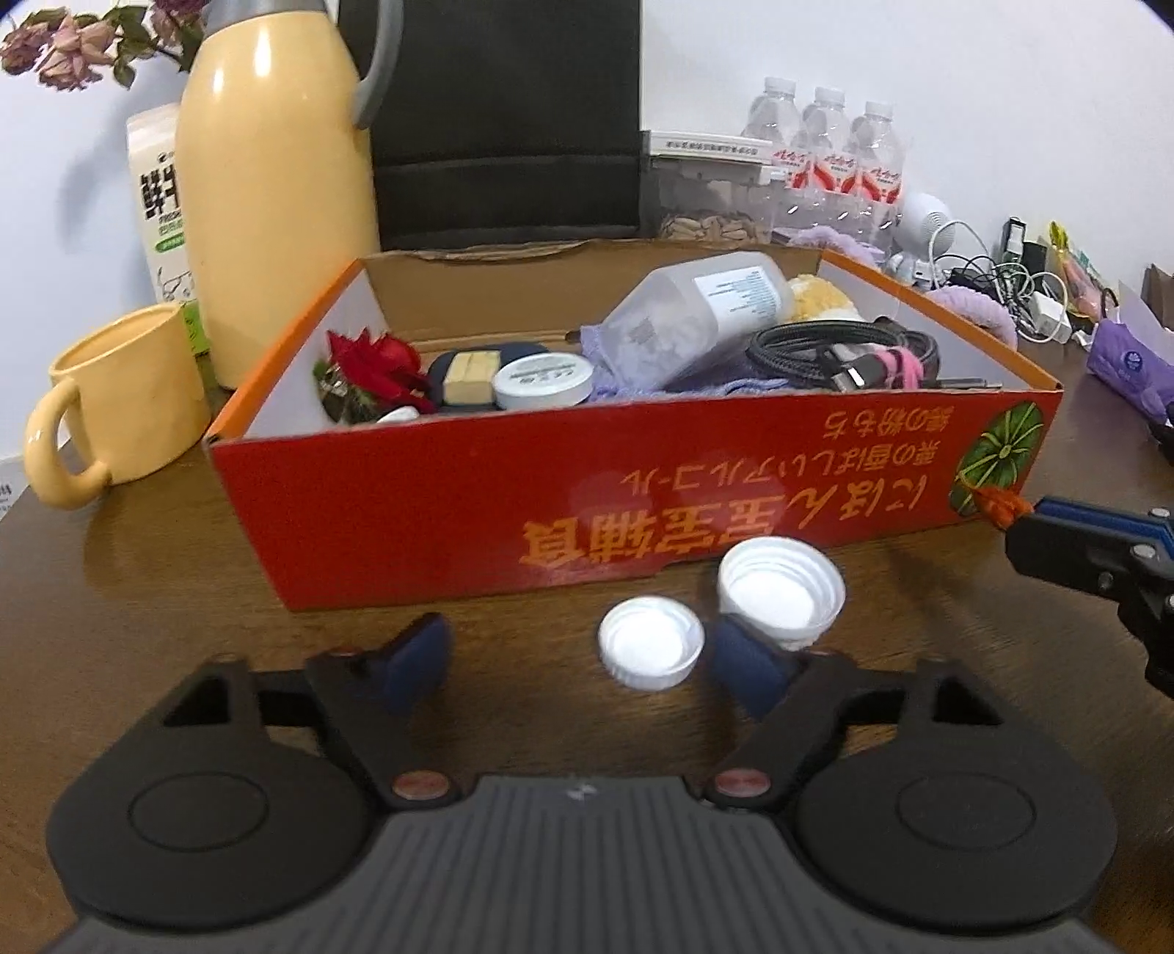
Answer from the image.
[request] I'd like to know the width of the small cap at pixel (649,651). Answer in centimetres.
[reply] 3.1 cm
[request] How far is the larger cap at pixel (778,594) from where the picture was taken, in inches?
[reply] 6.4 in
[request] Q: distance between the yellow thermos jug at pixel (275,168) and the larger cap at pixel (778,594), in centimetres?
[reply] 33.3 cm
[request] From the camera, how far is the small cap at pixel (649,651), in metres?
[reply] 0.151 m
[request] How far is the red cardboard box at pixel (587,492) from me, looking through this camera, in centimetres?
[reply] 15.5 cm
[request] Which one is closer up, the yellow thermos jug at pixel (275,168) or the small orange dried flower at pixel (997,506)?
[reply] the small orange dried flower
